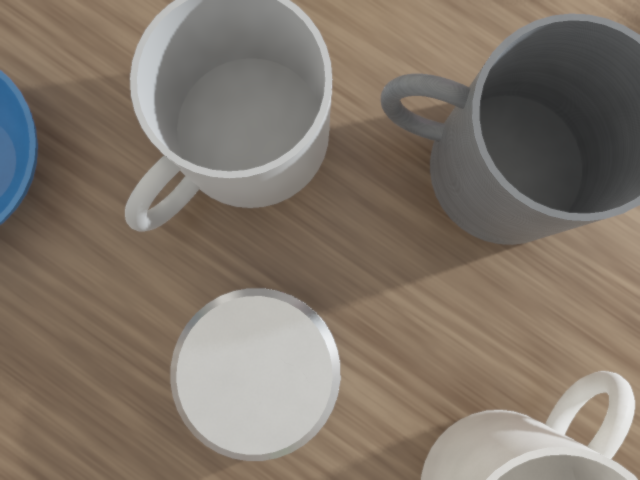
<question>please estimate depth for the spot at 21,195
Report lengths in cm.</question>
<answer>31.2 cm</answer>
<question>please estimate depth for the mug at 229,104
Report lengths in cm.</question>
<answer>35.0 cm</answer>
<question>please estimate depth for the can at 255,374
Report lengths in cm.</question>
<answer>30.4 cm</answer>
